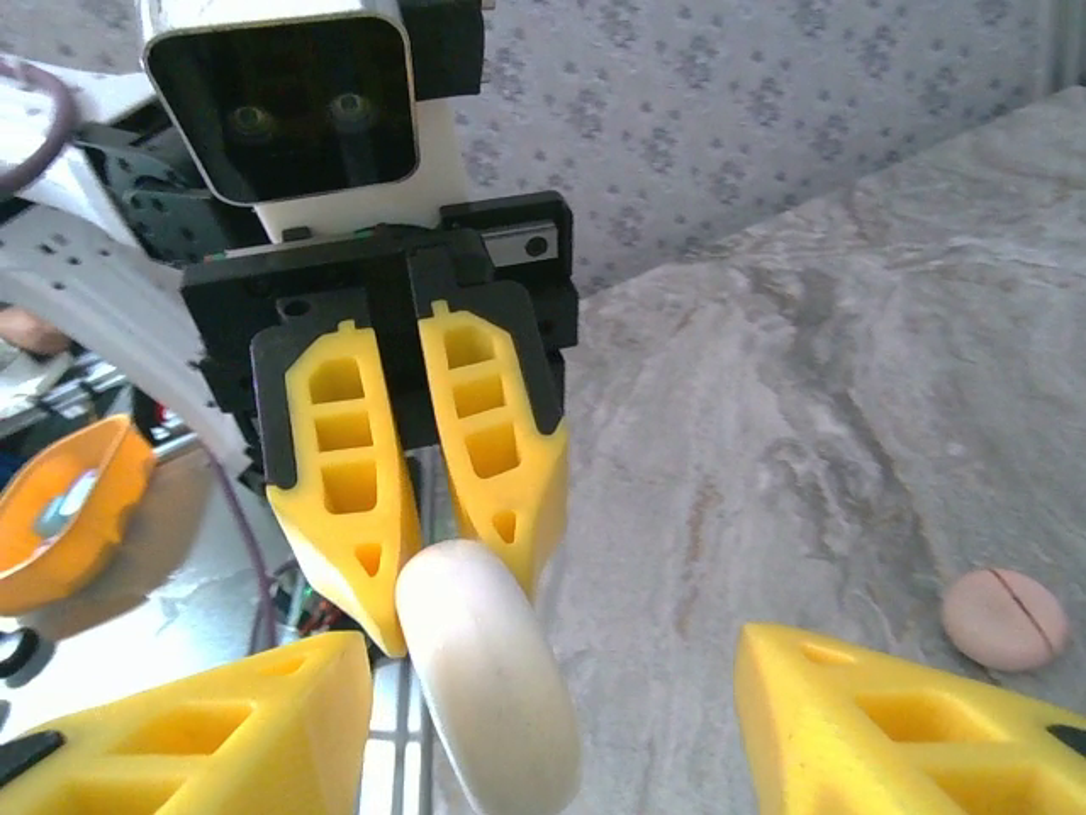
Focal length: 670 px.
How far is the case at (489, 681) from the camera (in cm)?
10.2
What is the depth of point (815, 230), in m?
0.641
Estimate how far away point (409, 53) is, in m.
0.114
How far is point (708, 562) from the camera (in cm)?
42.0
